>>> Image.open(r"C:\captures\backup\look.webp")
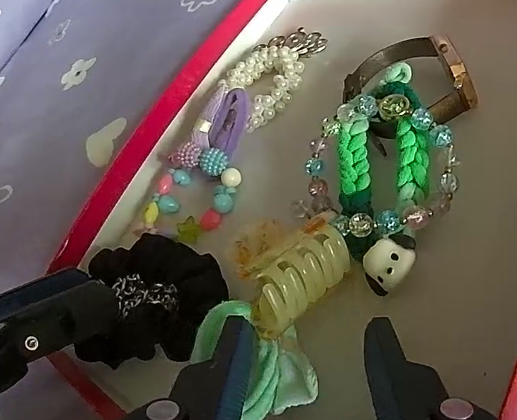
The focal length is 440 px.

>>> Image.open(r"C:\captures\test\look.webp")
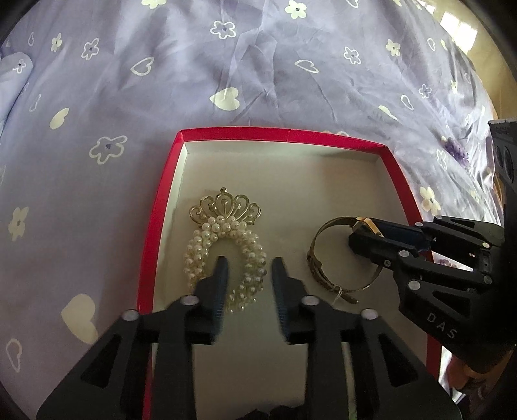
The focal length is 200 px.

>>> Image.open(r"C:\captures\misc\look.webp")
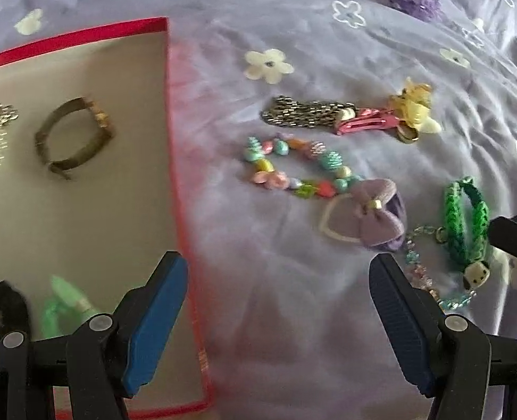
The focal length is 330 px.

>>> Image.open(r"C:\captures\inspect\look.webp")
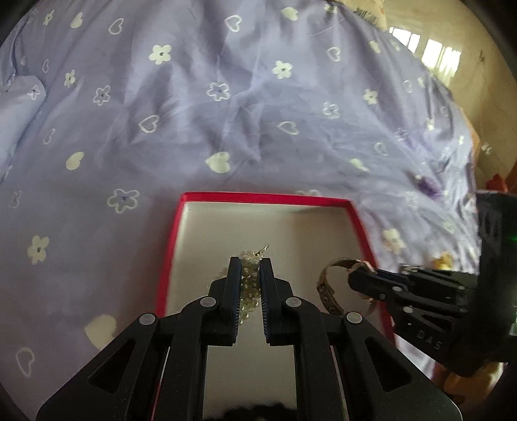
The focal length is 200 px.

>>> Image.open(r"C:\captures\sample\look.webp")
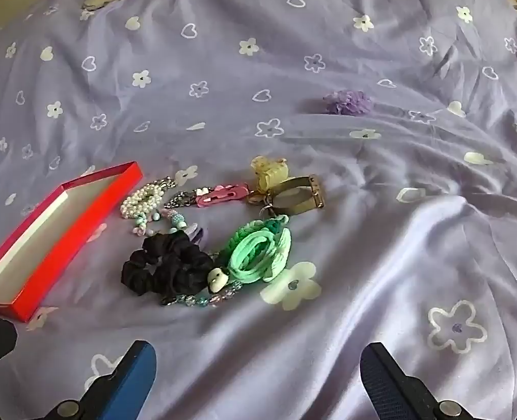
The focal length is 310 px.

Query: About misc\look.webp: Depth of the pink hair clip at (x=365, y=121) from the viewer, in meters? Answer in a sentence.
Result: Seen from the camera, the pink hair clip at (x=365, y=121) lies at a depth of 0.239 m.
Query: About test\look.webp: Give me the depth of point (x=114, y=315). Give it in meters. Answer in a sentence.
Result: Along the camera's viewing axis, point (x=114, y=315) is 0.097 m out.
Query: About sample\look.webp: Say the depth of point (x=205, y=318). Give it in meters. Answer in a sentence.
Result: Point (x=205, y=318) is at a depth of 0.203 m.
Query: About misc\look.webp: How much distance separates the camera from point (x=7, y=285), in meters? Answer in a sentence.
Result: Point (x=7, y=285) appears at a camera distance of 0.145 m.
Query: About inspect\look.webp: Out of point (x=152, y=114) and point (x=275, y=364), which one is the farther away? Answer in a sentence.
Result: Of point (x=152, y=114) and point (x=275, y=364), the more distant from the viewpoint is point (x=152, y=114).
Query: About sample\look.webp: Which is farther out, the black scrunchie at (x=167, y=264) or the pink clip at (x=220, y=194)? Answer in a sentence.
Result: For the black scrunchie at (x=167, y=264) versus the pink clip at (x=220, y=194), the deeper object is the pink clip.
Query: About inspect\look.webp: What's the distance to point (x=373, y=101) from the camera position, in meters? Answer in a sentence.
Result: Measured from the camera, point (x=373, y=101) is 0.374 m away.
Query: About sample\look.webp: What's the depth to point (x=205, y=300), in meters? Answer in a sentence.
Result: By my estimate, point (x=205, y=300) is 0.216 m from the camera.
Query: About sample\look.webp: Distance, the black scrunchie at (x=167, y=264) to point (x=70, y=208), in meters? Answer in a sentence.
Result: The distance separating the black scrunchie at (x=167, y=264) and point (x=70, y=208) is roughly 0.338 m.
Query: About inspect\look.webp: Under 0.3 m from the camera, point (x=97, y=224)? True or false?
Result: True.
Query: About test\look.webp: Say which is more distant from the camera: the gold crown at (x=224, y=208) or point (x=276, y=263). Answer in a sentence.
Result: Of the gold crown at (x=224, y=208) and point (x=276, y=263), the one farther from the camera is the gold crown at (x=224, y=208).
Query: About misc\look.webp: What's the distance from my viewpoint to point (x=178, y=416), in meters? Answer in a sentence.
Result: The image puts point (x=178, y=416) at a depth of 0.131 m.
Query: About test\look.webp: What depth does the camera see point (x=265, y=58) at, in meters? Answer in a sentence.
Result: The distance between the camera and point (x=265, y=58) comes out to 0.228 m.
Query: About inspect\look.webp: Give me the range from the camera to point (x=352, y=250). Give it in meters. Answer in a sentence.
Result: The estimated depth of point (x=352, y=250) from the camera is 0.210 m.
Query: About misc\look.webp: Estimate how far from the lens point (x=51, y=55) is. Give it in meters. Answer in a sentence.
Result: From the lens, point (x=51, y=55) is about 0.234 m away.
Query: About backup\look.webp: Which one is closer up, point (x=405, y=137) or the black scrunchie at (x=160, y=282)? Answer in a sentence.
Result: For point (x=405, y=137) versus the black scrunchie at (x=160, y=282), closer to the camera is point (x=405, y=137).
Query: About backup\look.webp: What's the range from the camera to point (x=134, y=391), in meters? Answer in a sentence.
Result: The z-distance from the camera to point (x=134, y=391) is 0.167 m.
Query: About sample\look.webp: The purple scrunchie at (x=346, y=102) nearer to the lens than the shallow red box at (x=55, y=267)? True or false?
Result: False.
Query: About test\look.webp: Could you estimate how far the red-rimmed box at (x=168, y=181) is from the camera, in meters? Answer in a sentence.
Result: The range from the camera to the red-rimmed box at (x=168, y=181) is 0.139 m.
